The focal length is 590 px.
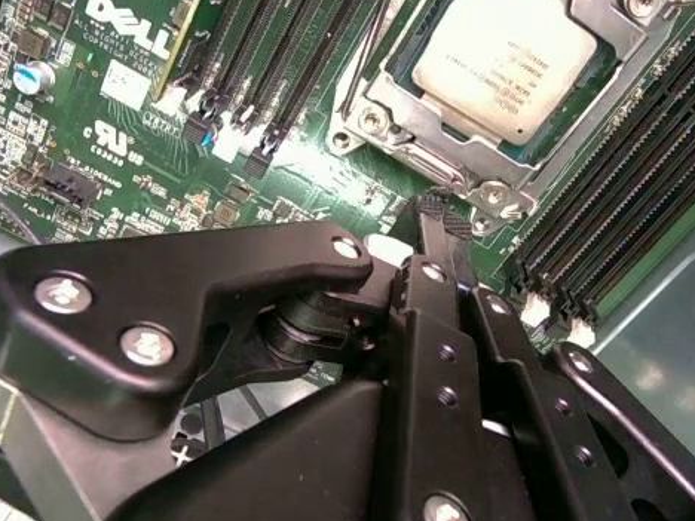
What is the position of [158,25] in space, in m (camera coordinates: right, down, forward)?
(-0.057, -0.070, 0.180)

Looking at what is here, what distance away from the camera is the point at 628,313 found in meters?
0.207

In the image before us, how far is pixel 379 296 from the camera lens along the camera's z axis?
0.121 m

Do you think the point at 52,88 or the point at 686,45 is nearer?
the point at 686,45

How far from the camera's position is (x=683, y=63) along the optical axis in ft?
0.549

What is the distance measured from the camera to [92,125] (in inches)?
7.75

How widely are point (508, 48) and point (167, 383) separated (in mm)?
139

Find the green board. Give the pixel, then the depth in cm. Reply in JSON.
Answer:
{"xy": [109, 119], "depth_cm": 19.6}

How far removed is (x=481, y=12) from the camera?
0.531 ft

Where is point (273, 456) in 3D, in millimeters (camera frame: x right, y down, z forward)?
(-9, 24, 71)

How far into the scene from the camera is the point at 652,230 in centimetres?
19.3

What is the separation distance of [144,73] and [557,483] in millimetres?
168

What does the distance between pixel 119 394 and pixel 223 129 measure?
12.4 cm

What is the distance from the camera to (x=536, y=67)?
16.7cm

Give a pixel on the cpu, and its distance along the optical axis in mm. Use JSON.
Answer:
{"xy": [507, 52], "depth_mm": 166}

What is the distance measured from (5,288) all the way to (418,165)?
13.7 cm

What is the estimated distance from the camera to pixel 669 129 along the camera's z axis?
0.581ft

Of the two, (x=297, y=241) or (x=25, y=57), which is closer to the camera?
(x=297, y=241)

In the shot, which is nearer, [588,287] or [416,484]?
[416,484]
